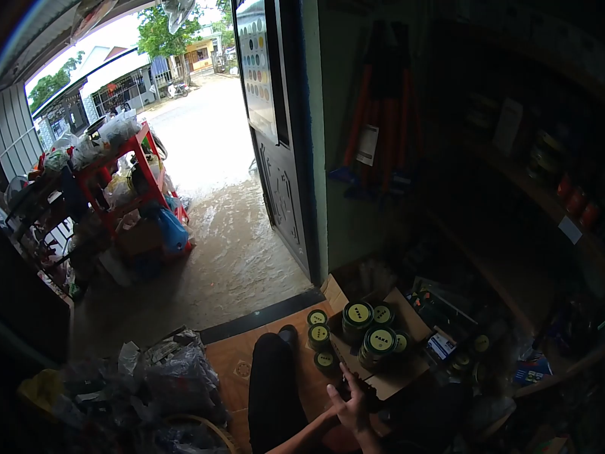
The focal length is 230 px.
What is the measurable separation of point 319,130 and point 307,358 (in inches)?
38.61

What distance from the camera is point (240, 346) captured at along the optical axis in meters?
1.062

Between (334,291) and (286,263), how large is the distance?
1.643 feet

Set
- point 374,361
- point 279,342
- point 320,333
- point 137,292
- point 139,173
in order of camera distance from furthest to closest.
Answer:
point 137,292, point 139,173, point 320,333, point 374,361, point 279,342

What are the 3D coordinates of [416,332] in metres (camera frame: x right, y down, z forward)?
(0.425, 0.399, 0.733)

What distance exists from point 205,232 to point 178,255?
31.1 centimetres

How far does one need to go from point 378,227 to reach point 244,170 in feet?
5.906

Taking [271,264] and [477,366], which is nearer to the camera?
[477,366]

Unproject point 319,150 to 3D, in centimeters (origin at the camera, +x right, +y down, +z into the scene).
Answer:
(4.8, -22.9, 67.2)

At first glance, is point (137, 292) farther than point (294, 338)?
Yes

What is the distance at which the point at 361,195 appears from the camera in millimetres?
801

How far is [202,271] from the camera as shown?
146.6 centimetres

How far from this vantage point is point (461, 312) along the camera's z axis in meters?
0.709

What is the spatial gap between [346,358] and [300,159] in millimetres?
766

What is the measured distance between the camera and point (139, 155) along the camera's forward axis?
41.34 inches

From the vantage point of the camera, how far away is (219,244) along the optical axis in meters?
1.615

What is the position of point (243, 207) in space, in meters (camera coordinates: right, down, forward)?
(-0.498, -0.163, 1.917)

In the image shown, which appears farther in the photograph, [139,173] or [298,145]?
[139,173]

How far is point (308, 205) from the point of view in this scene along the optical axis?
2.969ft

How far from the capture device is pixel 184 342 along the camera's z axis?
1001 mm

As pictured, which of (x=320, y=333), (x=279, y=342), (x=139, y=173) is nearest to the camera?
(x=279, y=342)

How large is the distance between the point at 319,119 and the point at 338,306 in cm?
79.1

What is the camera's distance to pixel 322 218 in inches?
33.69
